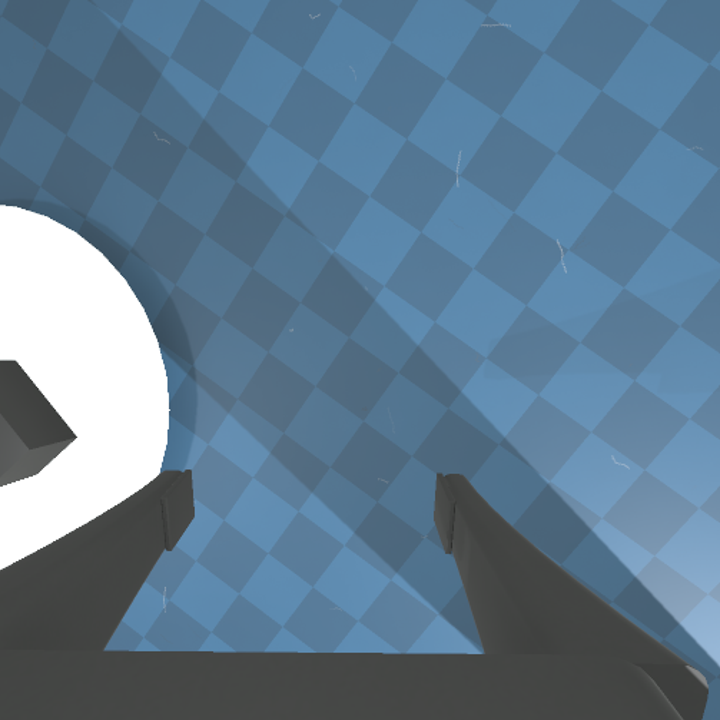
How far would the fingers have to move in a straight line to touch the plate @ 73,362? 198mm
Aligning with pixel 377,557. Lateral correction? Vertical correction? right by 24mm, down by 85mm
Left/right offset of the block with respect to the end effector? left by 165mm
Give the straight-line distance between pixel 707,448 and the tool tip. 200mm
What move in the plane normal to the approach direction makes the tool tip face pixel 513,100 head-on? right by 87mm, up by 143mm
